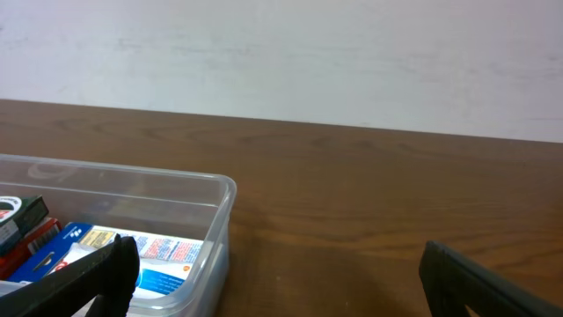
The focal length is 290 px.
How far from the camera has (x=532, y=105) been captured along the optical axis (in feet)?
1.719

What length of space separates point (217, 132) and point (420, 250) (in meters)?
0.400

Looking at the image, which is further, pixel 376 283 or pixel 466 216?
pixel 466 216

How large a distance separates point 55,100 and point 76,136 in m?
0.213

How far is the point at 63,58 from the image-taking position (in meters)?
0.608

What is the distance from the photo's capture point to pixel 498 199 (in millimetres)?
400

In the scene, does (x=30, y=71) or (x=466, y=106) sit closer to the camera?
(x=466, y=106)

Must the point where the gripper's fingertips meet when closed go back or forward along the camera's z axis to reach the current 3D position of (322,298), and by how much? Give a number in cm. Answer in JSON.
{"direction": "forward", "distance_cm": 16.9}

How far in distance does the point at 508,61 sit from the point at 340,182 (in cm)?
37.8

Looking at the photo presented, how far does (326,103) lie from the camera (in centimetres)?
57.6

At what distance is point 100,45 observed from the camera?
582mm

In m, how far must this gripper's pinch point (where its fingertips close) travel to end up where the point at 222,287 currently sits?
0.205

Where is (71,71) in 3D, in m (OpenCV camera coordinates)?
(-0.455, -0.188, 0.620)

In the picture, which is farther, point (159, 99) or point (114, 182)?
point (159, 99)

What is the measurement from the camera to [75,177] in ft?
0.968

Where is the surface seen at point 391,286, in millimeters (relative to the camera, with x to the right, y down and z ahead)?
(109, 126, 277)

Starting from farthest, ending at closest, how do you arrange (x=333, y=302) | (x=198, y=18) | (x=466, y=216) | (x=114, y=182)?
(x=198, y=18) > (x=466, y=216) > (x=114, y=182) > (x=333, y=302)

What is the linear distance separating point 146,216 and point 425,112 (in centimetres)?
52.1

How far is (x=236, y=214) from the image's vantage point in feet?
1.188

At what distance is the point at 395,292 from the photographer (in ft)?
0.890

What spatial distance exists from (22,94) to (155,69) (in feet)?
1.185

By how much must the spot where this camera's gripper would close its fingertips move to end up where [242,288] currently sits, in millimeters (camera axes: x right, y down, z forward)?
(-35, 91, 177)

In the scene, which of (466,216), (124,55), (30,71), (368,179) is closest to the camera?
(466,216)

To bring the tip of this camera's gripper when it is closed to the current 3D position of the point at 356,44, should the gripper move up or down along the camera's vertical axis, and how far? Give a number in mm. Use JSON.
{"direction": "up", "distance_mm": 239}

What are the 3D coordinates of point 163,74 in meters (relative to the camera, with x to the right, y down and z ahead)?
(-0.241, -0.173, 0.593)

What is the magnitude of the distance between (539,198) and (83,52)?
85.5 centimetres

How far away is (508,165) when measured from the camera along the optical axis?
483 millimetres
